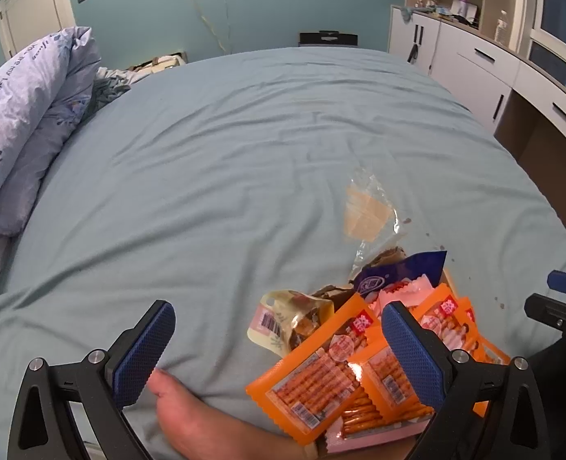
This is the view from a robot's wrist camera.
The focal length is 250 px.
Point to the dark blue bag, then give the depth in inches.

(400, 272), 7.9 inches

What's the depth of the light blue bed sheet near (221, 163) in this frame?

15.7 inches

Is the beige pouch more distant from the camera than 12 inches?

no

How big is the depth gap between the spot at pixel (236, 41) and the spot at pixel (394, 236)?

48.9 inches

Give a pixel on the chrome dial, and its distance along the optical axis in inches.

no chrome dial in view

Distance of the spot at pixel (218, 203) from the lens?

13.6 inches

